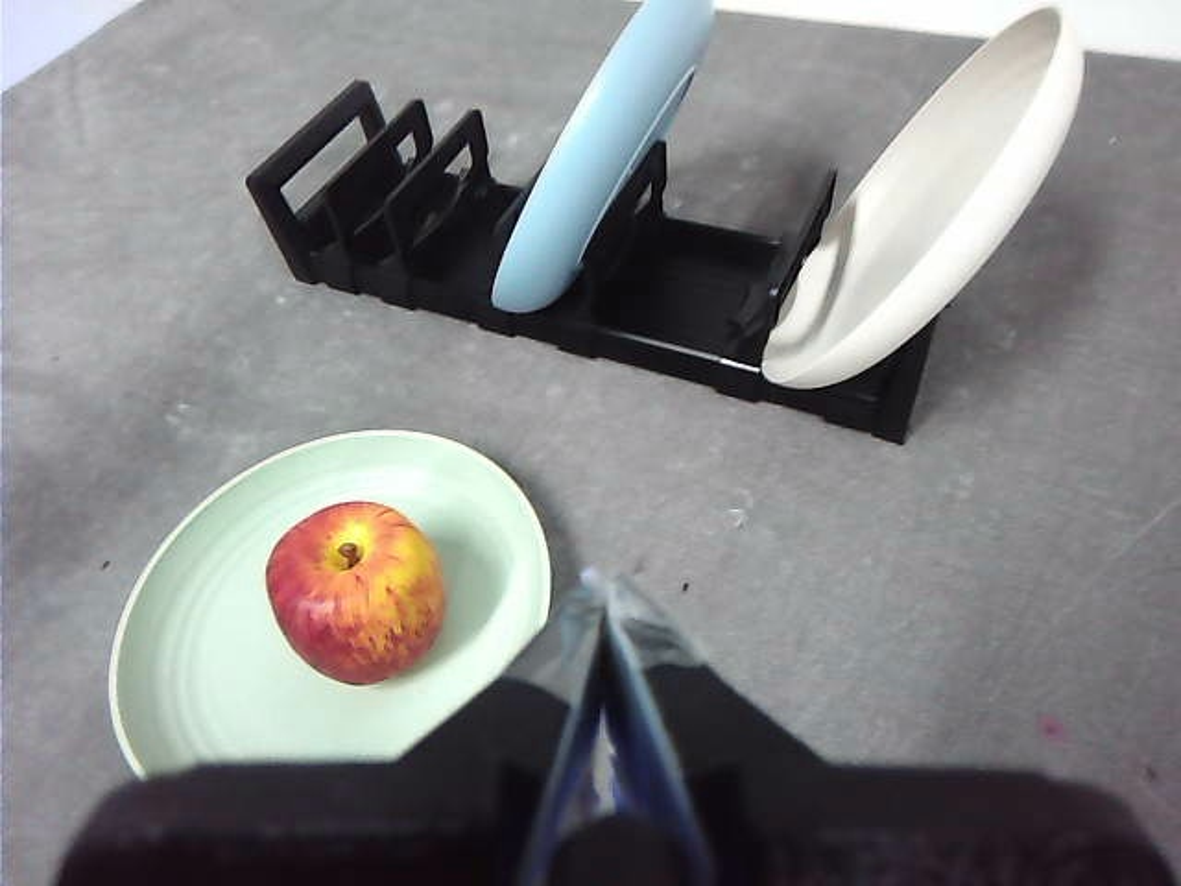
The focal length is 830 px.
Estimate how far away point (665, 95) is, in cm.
36.9
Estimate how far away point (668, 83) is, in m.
0.37
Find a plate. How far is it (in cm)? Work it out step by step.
Location: (211, 687)
Endpoints: (121, 613), (548, 582)
Apparent size = sqrt((548 - 121)^2 + (613 - 582)^2) = 428 px
Real size ≈ 19.3 cm
Depth = focal length * real size / apparent size = 830 * 19.3 / 428 = 37.4 cm
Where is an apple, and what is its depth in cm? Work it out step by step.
Location: (355, 576)
Endpoints: (318, 511), (398, 671)
Apparent size = sqrt((398 - 318)^2 + (671 - 511)^2) = 179 px
Real size ≈ 7.7 cm
Depth = focal length * real size / apparent size = 830 * 7.7 / 179 = 35.7 cm
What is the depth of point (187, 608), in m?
0.40
